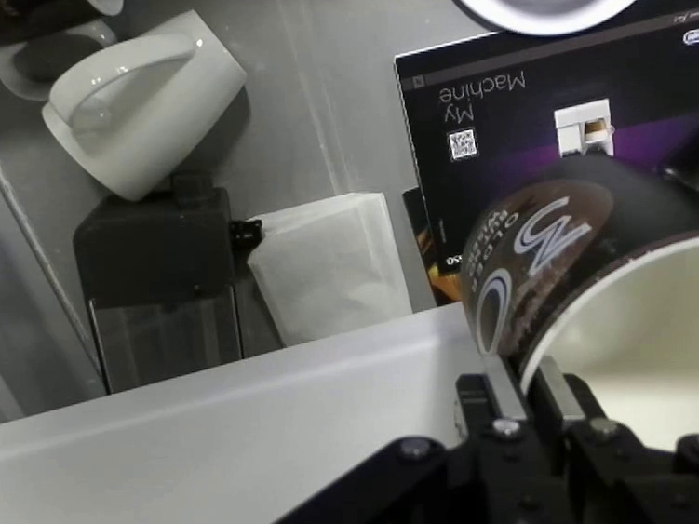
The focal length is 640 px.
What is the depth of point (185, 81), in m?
0.353
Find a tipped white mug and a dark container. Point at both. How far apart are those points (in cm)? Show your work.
Tipped white mug: at (151, 117), depth ≈ 35.4 cm
Dark container: at (155, 244), depth ≈ 36.9 cm
Difference across the image ≈ 6.9 cm
Depth difference = 36.9 - 35.4 = 1.5 cm
Straight-line distance = √(difference across the image² + depth difference²) = √(6.9² + 1.5²) = 7.1 cm
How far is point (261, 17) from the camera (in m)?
0.392
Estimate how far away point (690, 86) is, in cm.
41.2
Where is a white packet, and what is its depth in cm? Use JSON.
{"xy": [332, 265], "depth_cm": 42.9}
